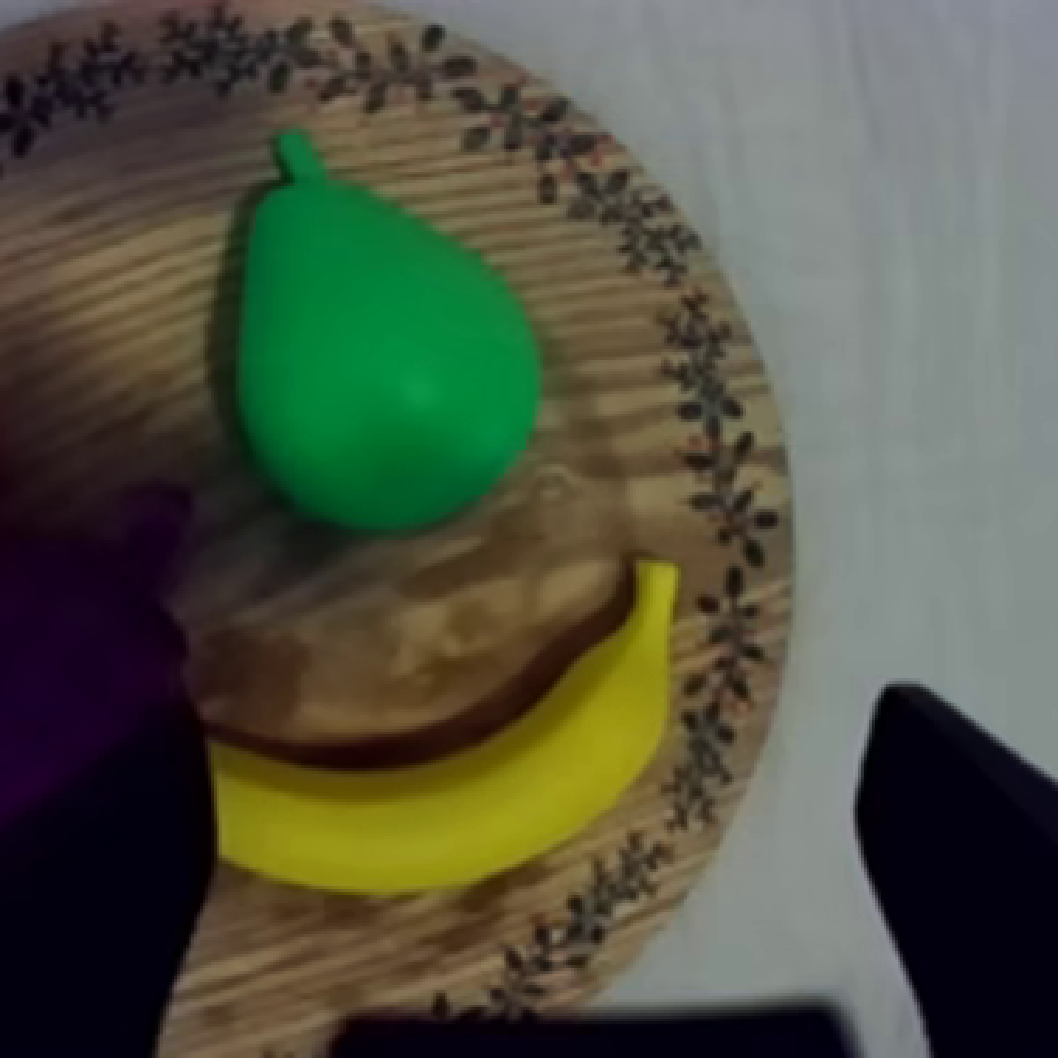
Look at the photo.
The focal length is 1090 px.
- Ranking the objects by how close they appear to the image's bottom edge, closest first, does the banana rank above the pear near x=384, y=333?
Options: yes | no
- yes
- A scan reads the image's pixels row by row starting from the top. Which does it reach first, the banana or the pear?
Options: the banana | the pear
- the pear
